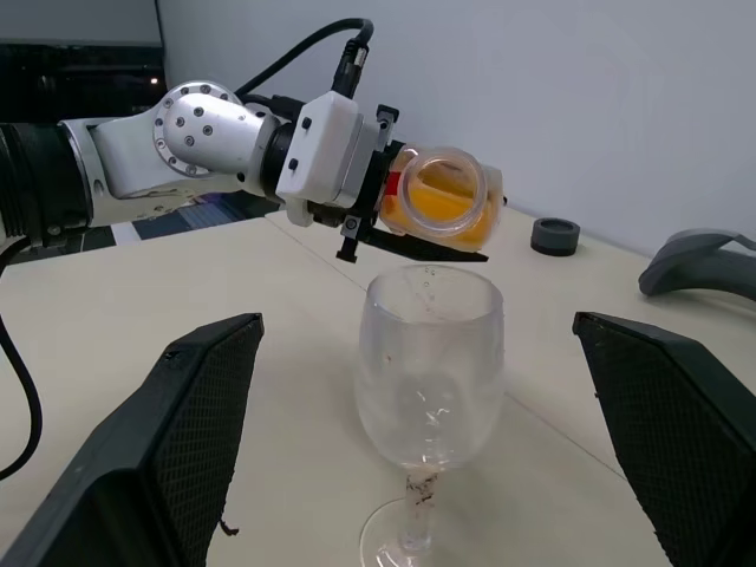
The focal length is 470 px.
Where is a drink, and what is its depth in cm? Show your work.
Pixel: (440, 203)
Edge pixels: (387, 179), (499, 211)
Size in the image = √((499 - 387)² + (211 - 179)²) = 116 px
Physical size ≈ 5.8 cm
Distance from the camera = focal length × physical size / size in the image = 470 × 5.8 / 116 = 23.5 cm
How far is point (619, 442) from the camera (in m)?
0.086
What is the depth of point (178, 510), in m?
0.063
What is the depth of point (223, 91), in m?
0.265
